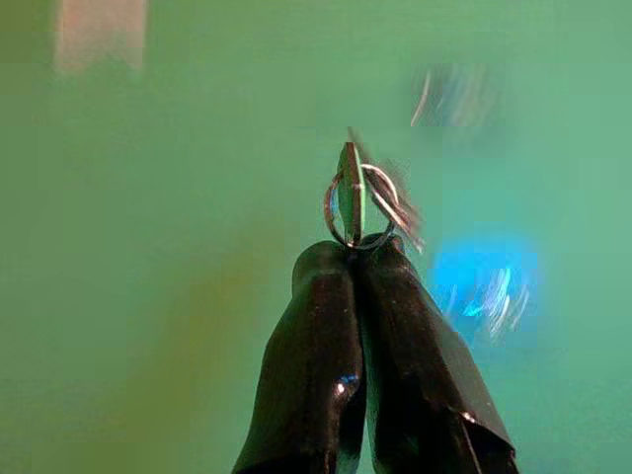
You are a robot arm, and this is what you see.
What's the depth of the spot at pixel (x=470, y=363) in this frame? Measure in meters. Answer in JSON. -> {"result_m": 0.065}
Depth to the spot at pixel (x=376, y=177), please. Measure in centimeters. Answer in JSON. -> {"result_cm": 9.7}
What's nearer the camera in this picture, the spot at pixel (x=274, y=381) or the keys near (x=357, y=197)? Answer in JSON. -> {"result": "spot at pixel (x=274, y=381)"}
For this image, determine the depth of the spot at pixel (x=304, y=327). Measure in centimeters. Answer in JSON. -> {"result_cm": 6.5}
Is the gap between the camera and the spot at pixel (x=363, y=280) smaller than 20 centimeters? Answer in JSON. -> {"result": true}
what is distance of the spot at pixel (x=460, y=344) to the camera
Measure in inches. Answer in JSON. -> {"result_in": 2.7}
